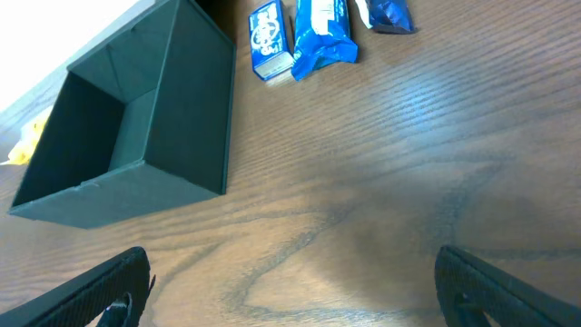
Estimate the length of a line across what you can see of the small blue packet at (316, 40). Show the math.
Physical span ≈ 4.2 cm
Edges: (295, 40), (350, 40)
Span in pixels = 350 - 295 = 55 px
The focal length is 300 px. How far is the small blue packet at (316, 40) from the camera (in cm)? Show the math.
Depth = focal length · physical span / span in pixels = 300 · 4.2 / 55 = 22.9 cm
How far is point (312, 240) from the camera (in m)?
0.20
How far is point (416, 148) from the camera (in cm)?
18.5
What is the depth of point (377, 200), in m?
0.18
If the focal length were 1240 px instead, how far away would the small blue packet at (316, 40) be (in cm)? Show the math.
Depth = focal length · physical span / span in pixels = 1240 · 4.2 / 55 = 94.7 cm
